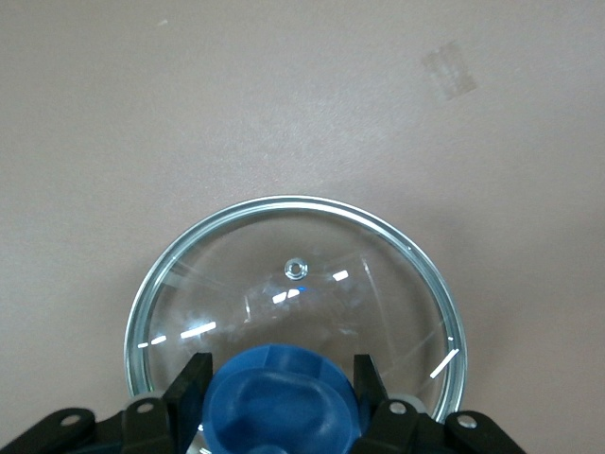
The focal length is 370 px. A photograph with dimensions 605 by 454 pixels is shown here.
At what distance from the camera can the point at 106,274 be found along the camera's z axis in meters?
0.197

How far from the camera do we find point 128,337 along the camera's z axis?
0.190 meters

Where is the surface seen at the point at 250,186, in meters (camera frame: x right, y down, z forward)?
(-0.029, -0.024, 0.195)

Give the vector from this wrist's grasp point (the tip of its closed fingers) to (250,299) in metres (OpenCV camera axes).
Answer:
(-0.019, -0.026, 0.032)

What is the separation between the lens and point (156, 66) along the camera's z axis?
19.0cm

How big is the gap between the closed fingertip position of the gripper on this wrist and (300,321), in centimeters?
3.6

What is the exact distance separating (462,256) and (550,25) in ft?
0.429

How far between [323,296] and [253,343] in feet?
0.152

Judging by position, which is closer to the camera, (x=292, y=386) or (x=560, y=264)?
(x=292, y=386)

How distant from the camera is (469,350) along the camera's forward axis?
204 mm

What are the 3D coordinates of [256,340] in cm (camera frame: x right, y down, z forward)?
(-2.7, 6.0, 19.9)

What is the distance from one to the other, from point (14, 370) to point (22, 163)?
0.371ft

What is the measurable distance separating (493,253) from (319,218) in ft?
0.322

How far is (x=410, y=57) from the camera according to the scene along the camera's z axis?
0.630ft

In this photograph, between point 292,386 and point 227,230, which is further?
point 227,230

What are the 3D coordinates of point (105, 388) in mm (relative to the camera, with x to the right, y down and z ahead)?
(-111, 87, 201)

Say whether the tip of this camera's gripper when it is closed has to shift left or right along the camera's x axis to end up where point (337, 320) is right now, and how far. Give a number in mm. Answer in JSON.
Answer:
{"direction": "right", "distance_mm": 28}

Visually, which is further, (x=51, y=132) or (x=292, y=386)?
(x=51, y=132)

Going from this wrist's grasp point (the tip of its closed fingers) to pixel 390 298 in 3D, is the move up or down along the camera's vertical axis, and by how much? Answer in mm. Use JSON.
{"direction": "up", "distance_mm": 26}

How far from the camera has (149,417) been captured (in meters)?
0.106

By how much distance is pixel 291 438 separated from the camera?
13.1cm

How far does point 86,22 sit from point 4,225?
115mm

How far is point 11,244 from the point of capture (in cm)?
19.5

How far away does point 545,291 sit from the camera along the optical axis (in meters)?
0.202

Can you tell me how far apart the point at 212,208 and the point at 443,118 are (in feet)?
0.435
